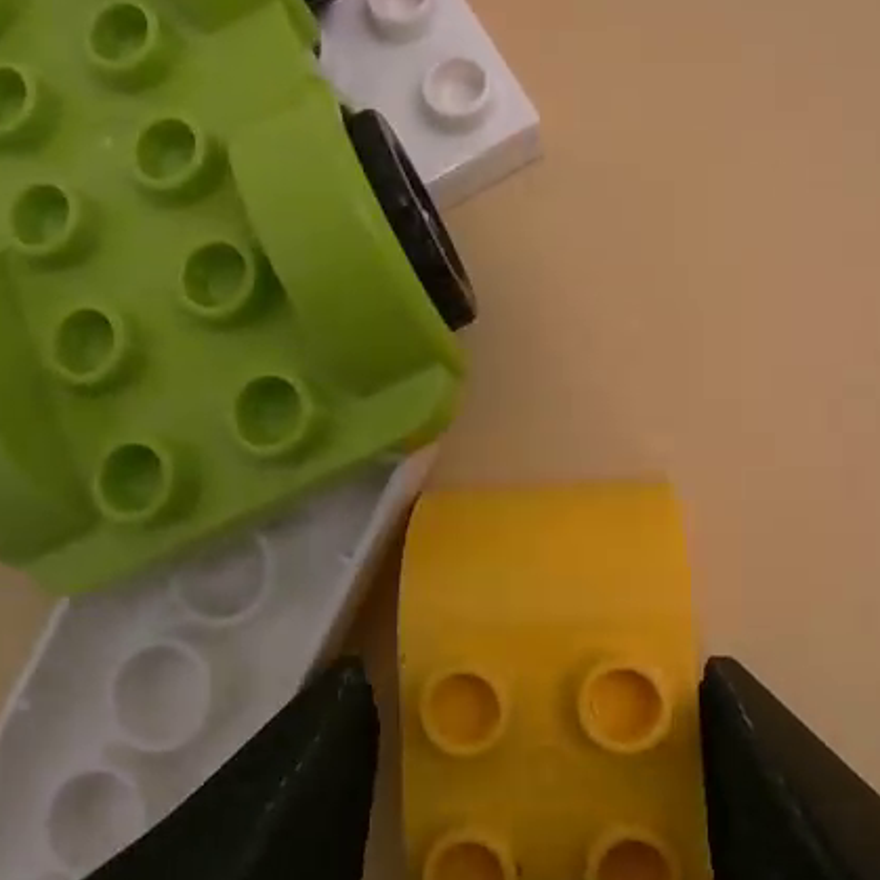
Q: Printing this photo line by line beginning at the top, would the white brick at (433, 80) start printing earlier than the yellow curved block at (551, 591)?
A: yes
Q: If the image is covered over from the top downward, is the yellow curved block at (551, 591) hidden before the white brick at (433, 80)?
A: no
